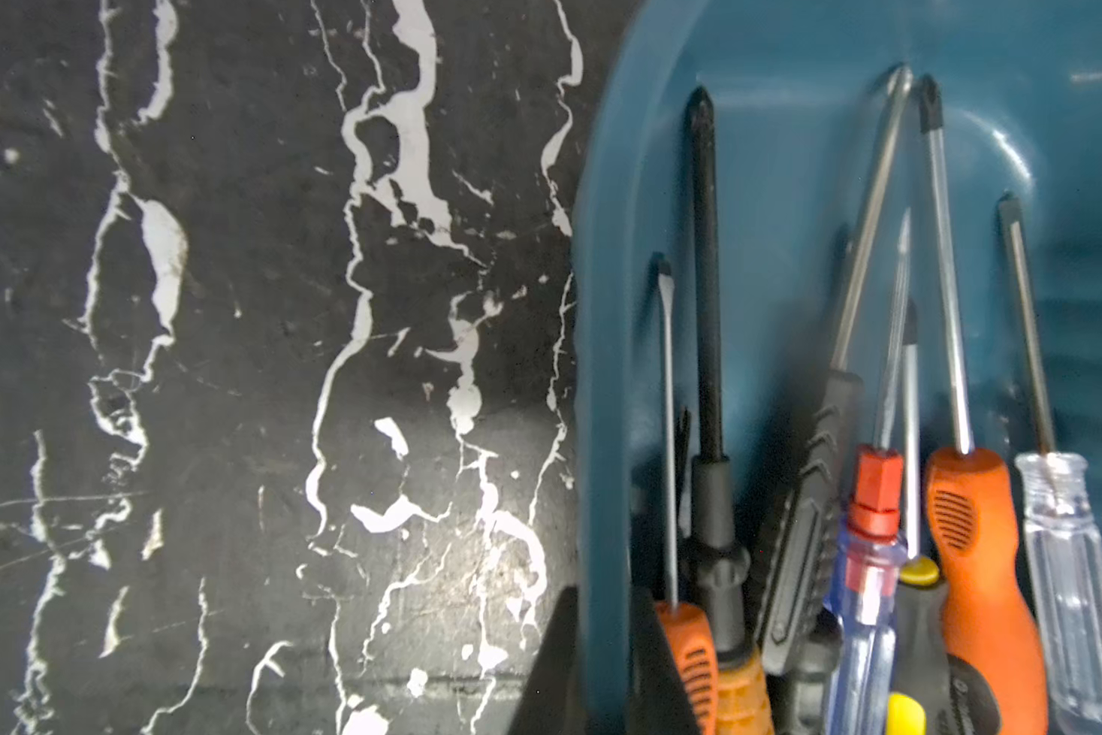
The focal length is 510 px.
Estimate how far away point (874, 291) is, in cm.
13.5
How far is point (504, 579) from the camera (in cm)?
14.1
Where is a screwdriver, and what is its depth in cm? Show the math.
Pixel: (1071, 597)
Endpoints: (1023, 481), (1084, 471)
Apparent size = √((1084 - 1023)² + (481 - 471)²) = 62 px
Actual size ≈ 1.6 cm
Depth = focal length · actual size / apparent size = 510 · 1.6 / 62 = 13.2 cm
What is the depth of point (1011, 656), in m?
0.126
